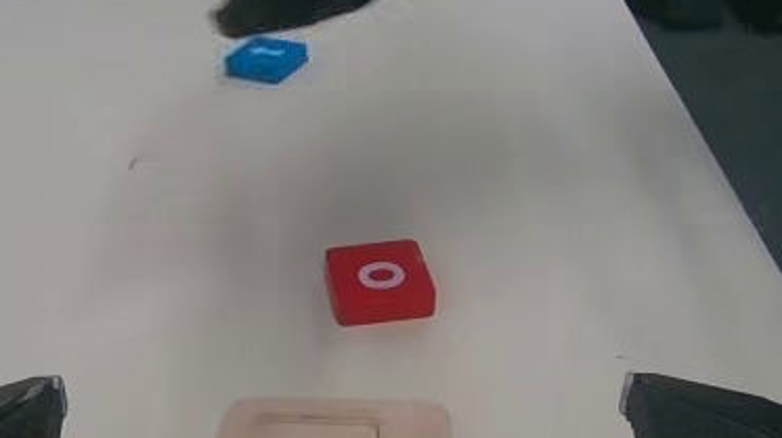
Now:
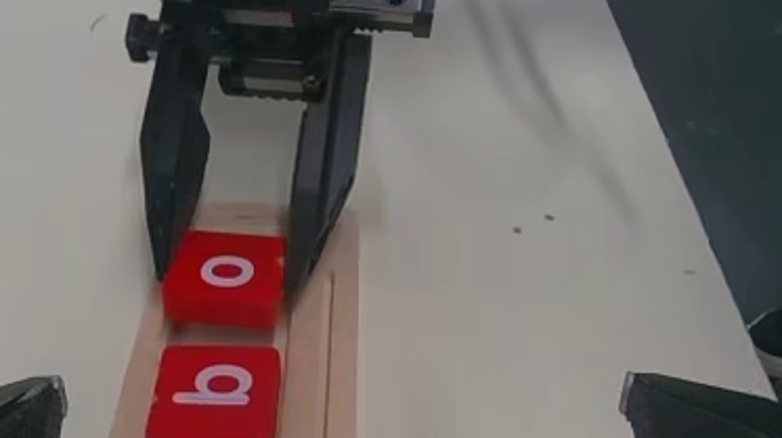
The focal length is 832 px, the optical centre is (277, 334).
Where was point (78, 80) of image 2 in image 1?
[122, 228]
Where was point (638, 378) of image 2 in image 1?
on the gripper
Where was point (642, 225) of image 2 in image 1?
out of view
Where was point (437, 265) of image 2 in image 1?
out of view
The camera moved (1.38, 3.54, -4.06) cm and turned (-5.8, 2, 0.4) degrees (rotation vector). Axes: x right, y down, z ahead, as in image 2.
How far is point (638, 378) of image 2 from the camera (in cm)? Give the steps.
In image 1: it moves with the camera, so can't triangulate
Estimated depth: about 10.1 cm
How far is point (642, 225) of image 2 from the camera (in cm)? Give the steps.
In image 1: out of view, so can't triangulate
Estimated depth: about 25.4 cm
